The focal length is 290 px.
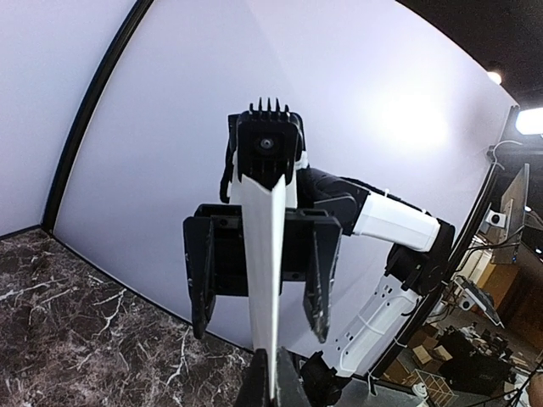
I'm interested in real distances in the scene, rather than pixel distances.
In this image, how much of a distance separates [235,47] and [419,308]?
79.9 cm

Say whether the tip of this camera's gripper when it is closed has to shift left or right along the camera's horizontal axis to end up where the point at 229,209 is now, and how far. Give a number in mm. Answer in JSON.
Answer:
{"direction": "left", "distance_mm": 29}

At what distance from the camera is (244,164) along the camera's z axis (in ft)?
0.597

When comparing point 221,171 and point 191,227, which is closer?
point 191,227

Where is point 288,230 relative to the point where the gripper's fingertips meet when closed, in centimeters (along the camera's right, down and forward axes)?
(1.4, -3.7, 10.6)

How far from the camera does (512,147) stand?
0.544 m

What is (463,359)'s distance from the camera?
8.040ft

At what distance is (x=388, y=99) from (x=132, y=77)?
0.623 metres

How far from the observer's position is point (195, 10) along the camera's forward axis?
599 mm

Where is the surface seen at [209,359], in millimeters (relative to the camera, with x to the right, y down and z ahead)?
(-115, 320, 539)

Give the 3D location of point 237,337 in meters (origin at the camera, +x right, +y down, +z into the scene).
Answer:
(-0.072, 0.349, 0.708)

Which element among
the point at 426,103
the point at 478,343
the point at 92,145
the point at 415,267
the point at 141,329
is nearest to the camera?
the point at 415,267

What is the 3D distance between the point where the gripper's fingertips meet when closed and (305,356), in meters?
0.727

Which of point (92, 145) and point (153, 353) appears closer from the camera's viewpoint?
point (153, 353)

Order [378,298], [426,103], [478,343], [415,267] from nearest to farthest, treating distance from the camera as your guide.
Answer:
[415,267] → [378,298] → [426,103] → [478,343]

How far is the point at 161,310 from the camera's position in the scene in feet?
2.019

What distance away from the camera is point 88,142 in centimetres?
65.9

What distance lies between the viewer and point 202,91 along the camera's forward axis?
2.063 feet

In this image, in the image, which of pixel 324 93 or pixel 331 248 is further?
pixel 324 93

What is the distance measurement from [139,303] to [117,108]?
479 millimetres

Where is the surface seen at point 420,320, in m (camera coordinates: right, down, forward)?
(0.412, 0.305, 0.654)

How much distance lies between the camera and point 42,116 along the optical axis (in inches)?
19.62

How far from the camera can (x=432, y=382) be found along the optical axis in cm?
218.7

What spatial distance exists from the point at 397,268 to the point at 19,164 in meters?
0.790

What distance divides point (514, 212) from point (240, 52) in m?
0.767

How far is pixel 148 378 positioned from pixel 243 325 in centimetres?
32.7

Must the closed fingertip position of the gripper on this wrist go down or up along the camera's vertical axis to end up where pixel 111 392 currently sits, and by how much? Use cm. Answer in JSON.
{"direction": "down", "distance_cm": 23.5}
